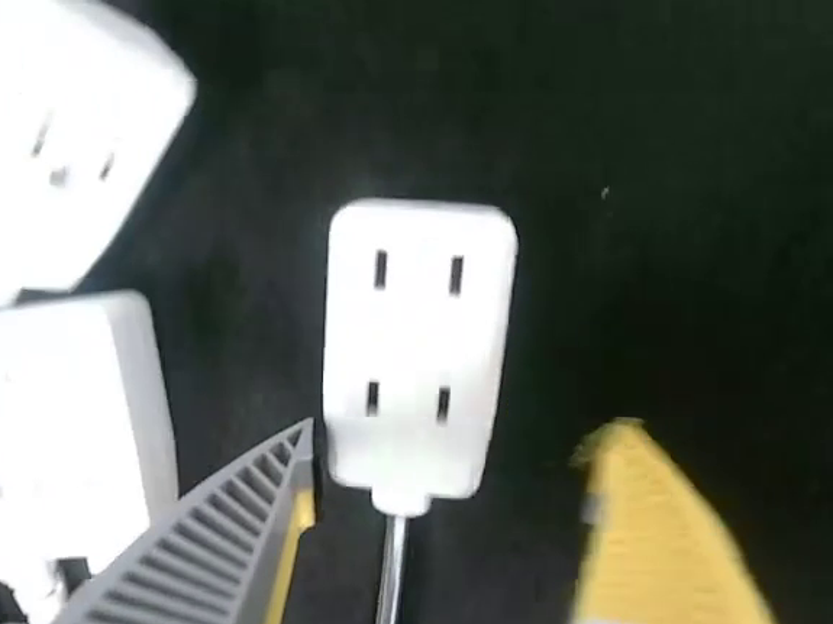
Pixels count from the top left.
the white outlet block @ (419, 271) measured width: 3.3 centimetres
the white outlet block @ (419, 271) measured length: 6.0 centimetres
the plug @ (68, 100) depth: 12.0 centimetres
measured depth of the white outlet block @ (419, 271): 11.9 centimetres
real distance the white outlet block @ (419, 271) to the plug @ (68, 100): 7.1 centimetres
